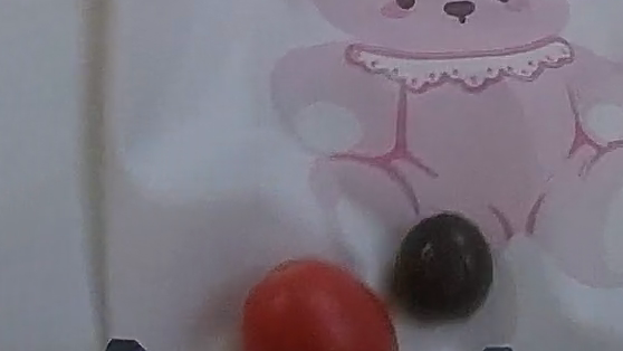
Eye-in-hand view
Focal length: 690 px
1. Scanning the photo from the right edge inward, does the printed pink rabbit show up earlier than the red tomato located at (318,342)?
yes
2. Would sliding the red tomato located at (318,342) leftward in the image start closing the horizontal gap to the dark grape located at (441,269)?
no
3. Compared with the left side of the image, does the right side show more or less of the printed pink rabbit?
more
4. A hand reaching in from which edge of the photo is less likely to knock the dark grape located at (441,269), right or left?
left
